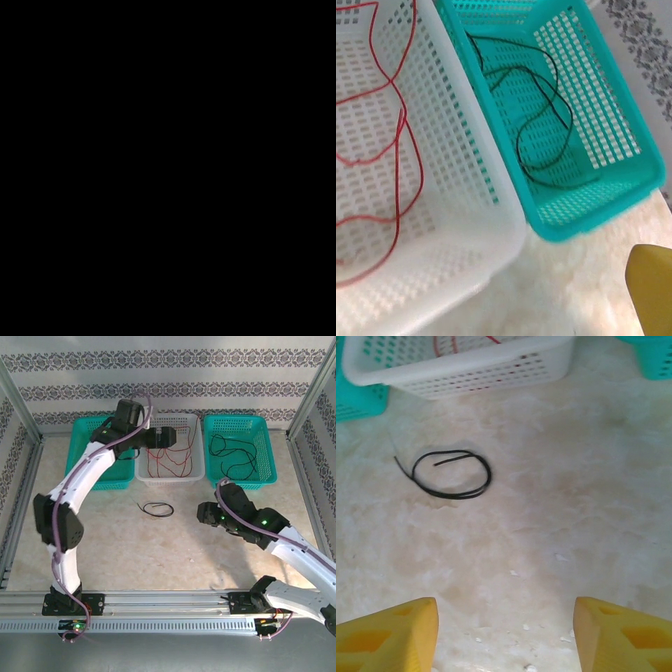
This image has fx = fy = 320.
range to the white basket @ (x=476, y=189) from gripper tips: 9.5 in
